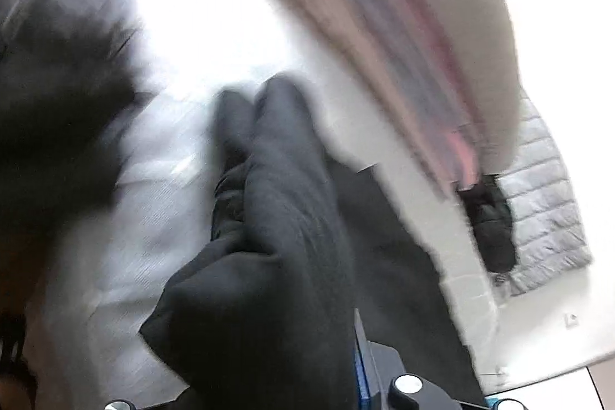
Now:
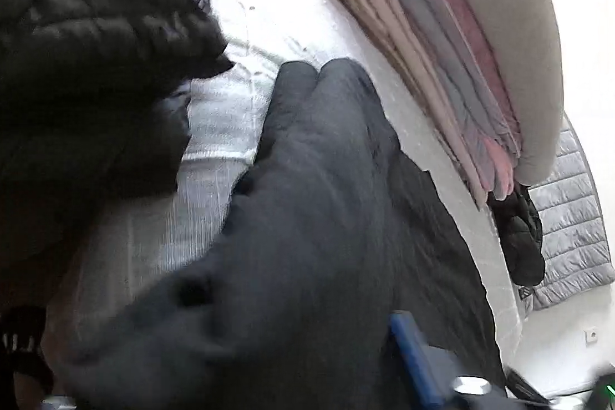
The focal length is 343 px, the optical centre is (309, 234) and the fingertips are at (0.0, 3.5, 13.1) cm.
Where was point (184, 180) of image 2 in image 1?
[127, 194]
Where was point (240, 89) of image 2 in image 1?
[169, 114]
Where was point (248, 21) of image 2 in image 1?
[185, 45]
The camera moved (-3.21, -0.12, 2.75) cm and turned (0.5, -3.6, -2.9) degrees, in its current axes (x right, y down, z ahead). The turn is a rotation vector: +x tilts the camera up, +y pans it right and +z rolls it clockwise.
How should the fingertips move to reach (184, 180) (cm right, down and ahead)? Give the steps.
Same point in image 1: (127, 194)
Lens distortion: too large to triangulate
Depth ≈ 15.5 cm
Right of the camera ≈ -5.9 cm
Down from the camera ≈ -2.6 cm
From the fingertips = (right, down, depth) - fingertips = (-5.9, -2.6, 15.5) - (0.0, 3.5, 13.1) = (-5.9, -6.1, 2.4) cm
Between the fingers? no
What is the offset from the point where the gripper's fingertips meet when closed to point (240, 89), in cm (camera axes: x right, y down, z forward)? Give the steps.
Same point in image 1: (169, 114)
Lens distortion: too large to triangulate
Depth ≈ 18.9 cm
Right of the camera ≈ -4.1 cm
Down from the camera ≈ -8.6 cm
From the fingertips = (right, down, depth) - fingertips = (-4.1, -8.6, 18.9) - (0.0, 3.5, 13.1) = (-4.1, -12.1, 5.8) cm
Between the fingers? no
